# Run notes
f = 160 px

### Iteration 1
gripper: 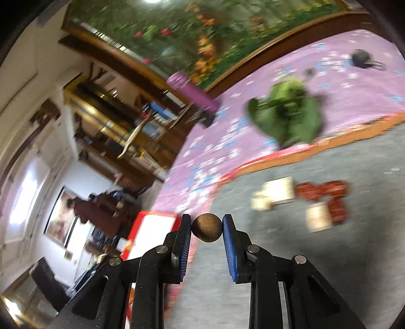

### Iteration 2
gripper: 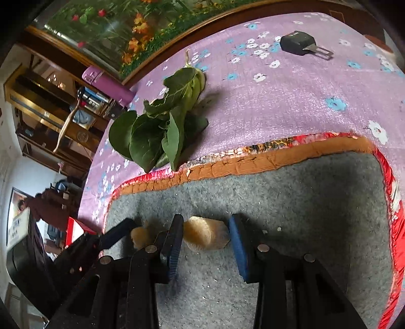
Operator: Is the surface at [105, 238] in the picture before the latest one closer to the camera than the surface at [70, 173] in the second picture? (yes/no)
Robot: no
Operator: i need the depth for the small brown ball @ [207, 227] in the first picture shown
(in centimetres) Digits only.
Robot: 11.2
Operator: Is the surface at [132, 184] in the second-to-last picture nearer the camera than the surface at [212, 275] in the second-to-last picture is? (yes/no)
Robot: no
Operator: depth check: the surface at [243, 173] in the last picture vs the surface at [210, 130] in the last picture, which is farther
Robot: surface at [210, 130] in the last picture
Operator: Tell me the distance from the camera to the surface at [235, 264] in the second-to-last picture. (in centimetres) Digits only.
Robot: 7.1
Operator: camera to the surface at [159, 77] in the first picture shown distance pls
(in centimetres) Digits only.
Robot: 125.2
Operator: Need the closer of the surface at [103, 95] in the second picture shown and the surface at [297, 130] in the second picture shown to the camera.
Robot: surface at [297, 130] in the second picture shown
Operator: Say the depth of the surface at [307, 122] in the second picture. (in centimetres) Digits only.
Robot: 11.5
